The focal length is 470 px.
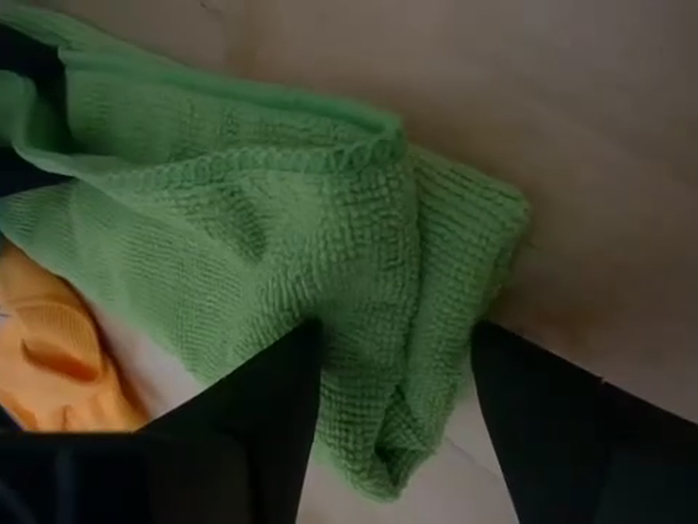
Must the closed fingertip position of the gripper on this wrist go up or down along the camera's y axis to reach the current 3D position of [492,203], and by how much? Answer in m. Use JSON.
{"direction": "up", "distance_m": 0.033}

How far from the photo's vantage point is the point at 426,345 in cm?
11.5

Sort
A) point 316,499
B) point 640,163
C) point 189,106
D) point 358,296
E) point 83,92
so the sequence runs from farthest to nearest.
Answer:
point 316,499, point 83,92, point 189,106, point 358,296, point 640,163

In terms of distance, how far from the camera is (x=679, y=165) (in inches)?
3.23

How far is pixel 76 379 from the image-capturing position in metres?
0.283

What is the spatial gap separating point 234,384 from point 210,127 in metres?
0.087

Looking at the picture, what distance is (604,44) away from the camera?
82mm

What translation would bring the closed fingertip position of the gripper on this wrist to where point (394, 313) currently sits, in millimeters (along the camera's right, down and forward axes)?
(-3, -8, 3)

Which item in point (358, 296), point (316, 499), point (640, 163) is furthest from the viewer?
point (316, 499)

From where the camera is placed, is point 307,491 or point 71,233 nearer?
point 71,233

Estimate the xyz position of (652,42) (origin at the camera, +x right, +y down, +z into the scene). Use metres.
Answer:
(0.051, -0.037, 0.078)

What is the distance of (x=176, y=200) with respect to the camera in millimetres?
127

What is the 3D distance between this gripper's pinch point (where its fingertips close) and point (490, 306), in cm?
2.5

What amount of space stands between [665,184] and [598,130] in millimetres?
16

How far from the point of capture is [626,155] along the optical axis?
87 millimetres

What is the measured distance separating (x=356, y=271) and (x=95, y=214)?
10.8 centimetres

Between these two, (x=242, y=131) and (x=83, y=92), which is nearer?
(x=242, y=131)

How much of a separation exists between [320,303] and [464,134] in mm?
51

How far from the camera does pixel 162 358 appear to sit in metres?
0.247

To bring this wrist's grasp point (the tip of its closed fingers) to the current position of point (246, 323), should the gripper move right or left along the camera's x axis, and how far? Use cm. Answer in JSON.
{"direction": "left", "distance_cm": 4.2}

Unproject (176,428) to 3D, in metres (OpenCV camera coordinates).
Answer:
(-0.021, 0.021, 0.058)

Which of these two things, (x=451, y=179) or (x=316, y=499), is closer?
(x=451, y=179)

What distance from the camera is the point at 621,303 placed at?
0.322ft

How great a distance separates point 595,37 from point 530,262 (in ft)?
0.155

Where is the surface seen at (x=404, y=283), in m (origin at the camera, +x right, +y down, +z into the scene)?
(0.013, 0.005, 0.108)

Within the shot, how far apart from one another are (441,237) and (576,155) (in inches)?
1.27

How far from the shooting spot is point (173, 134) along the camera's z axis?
5.63 inches
